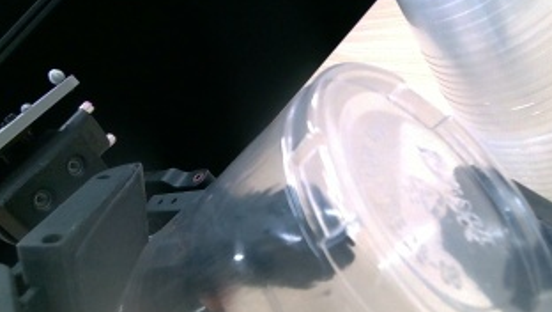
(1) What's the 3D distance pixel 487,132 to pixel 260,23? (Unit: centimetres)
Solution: Just about 84.8 centimetres.
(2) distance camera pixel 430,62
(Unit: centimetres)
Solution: Looks like 16.7 centimetres.
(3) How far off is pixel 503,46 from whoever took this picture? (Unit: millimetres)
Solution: It's about 136 millimetres away.
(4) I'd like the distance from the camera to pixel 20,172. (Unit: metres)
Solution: Around 0.146 metres.
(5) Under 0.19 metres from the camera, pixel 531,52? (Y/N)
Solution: Y
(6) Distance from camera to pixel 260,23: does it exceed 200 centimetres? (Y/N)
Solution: N
